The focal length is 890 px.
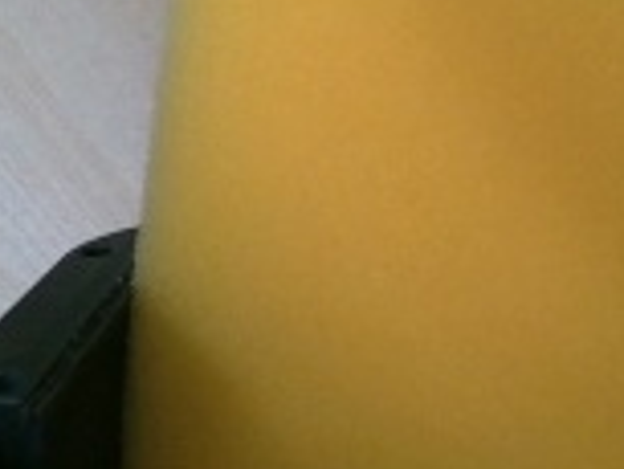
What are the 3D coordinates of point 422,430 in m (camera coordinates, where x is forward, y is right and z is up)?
(0.077, 0.010, -0.017)

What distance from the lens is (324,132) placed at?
0.255 feet

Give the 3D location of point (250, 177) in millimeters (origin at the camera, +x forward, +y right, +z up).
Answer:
(79, -5, 5)

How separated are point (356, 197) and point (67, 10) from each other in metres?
0.124

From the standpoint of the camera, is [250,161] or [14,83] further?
[14,83]

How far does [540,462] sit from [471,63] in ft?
0.115

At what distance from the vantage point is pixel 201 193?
0.080 metres

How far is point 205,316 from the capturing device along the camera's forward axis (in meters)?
0.080

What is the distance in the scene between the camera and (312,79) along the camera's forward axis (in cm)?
7.8

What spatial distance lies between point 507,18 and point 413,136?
0.043 ft

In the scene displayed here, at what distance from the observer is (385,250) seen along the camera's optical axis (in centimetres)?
7.7

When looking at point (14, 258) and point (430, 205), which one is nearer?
point (430, 205)

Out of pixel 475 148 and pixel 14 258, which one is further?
pixel 14 258

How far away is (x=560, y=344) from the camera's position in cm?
7.5

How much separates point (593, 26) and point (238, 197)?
0.112 feet

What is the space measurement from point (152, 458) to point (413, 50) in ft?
0.143

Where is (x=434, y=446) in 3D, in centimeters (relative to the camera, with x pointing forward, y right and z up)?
(7.7, 1.1, -1.8)

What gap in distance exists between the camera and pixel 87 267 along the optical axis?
0.089 m

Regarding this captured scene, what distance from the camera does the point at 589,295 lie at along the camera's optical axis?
2.92 inches

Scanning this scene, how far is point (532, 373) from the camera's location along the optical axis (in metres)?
0.075
